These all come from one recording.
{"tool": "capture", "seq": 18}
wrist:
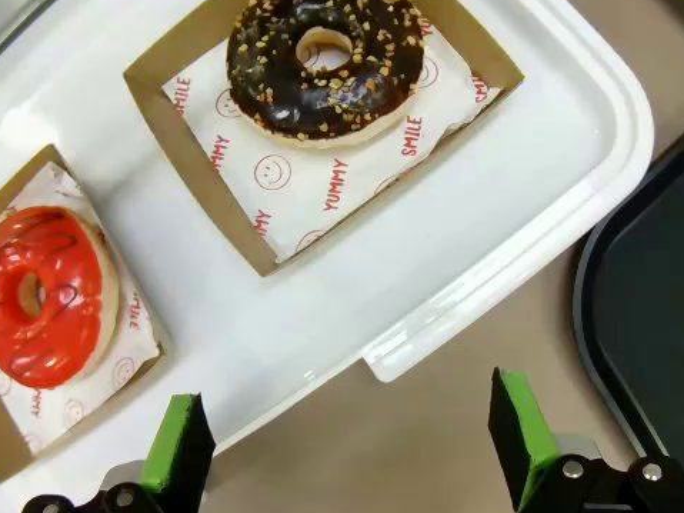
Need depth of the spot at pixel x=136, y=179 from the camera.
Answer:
26 centimeters.
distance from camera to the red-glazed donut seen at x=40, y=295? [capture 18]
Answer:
24 centimeters.
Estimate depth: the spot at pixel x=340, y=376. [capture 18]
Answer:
24 centimeters.
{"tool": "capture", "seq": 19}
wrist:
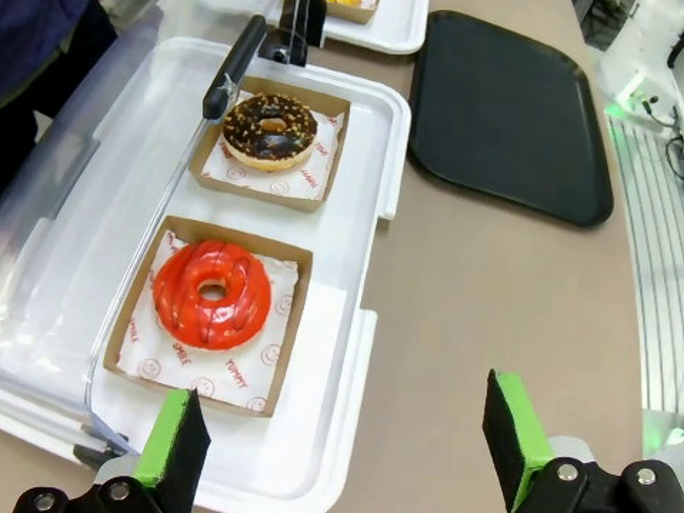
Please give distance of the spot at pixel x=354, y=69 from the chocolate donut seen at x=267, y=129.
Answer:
18 centimeters.
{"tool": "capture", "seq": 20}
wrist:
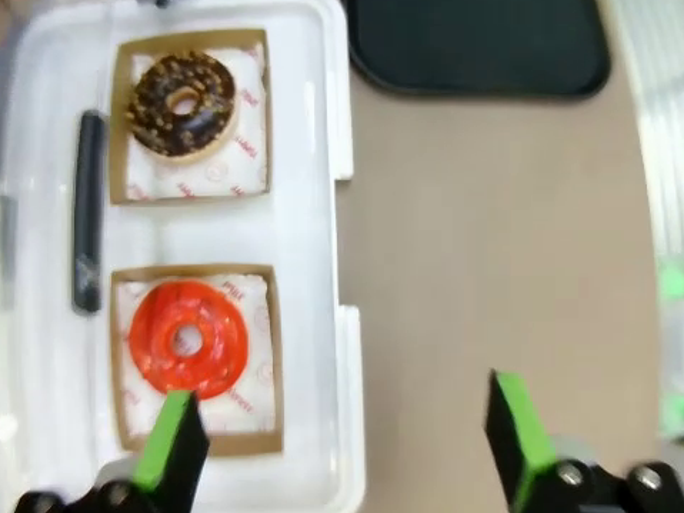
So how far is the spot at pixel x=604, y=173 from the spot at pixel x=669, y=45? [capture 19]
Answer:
48 centimeters.
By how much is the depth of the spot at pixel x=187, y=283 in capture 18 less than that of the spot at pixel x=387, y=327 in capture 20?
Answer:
17 centimeters.
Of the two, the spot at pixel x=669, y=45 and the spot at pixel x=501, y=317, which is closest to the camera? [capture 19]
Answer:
The spot at pixel x=501, y=317.
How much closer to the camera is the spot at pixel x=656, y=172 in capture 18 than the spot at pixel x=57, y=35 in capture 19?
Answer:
34 centimeters.
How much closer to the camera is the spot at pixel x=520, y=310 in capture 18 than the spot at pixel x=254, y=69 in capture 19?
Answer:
32 centimeters.
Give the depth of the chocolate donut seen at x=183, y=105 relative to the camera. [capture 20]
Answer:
40 centimeters.
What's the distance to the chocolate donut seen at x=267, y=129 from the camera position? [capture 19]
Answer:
50 centimeters.
